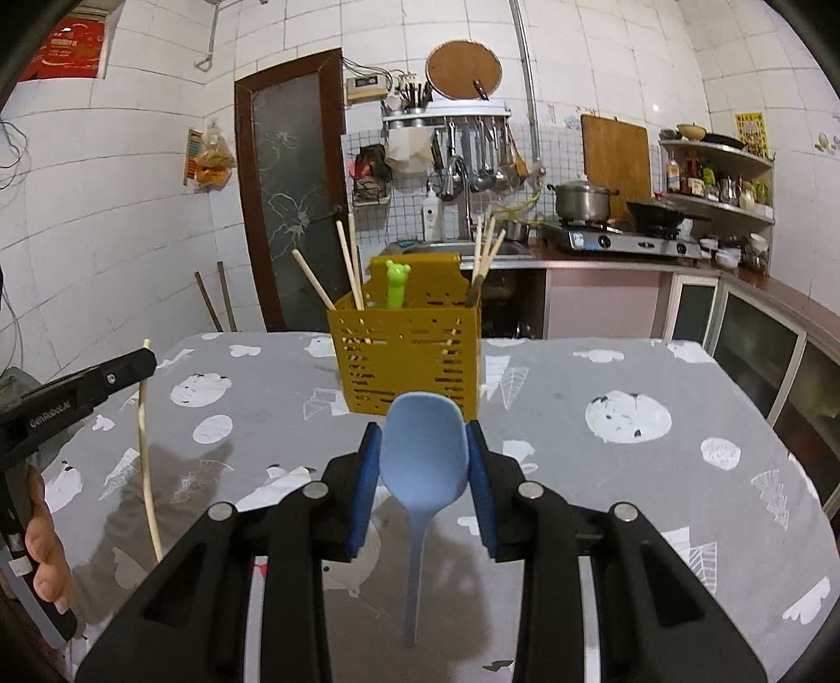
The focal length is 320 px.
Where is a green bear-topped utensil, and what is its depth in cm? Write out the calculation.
Location: (395, 284)
Endpoints: (397, 262), (397, 309)
Apparent span = 309 − 262 = 47 px
Actual span ≈ 4.4 cm
Distance = focal length × actual span / apparent span = 320 × 4.4 / 47 = 30.0 cm
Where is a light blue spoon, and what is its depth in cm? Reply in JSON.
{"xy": [423, 452], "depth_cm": 10.4}
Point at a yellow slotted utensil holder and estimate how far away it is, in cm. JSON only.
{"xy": [410, 358], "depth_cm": 32.1}
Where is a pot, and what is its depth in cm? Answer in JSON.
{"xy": [583, 203], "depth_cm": 106.9}
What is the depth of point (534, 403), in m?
0.353
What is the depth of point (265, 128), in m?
1.307
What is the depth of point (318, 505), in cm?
6.6
